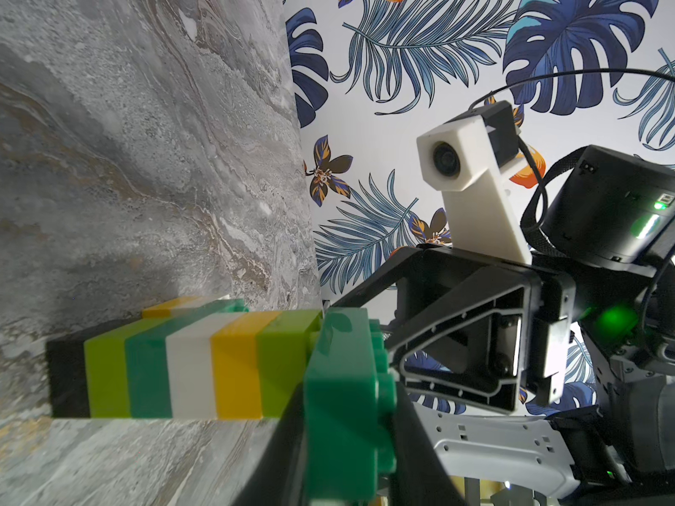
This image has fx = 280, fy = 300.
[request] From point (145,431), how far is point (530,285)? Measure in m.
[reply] Around 0.227 m.
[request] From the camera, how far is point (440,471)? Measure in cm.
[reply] It's roughly 5.6 cm from the lens.
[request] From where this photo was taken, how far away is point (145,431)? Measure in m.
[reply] Depth: 0.170 m.
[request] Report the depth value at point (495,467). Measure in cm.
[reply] I'd estimate 32.6 cm.
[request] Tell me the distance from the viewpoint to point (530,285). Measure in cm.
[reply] The camera is 14.7 cm from point (530,285).
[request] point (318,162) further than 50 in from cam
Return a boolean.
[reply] False
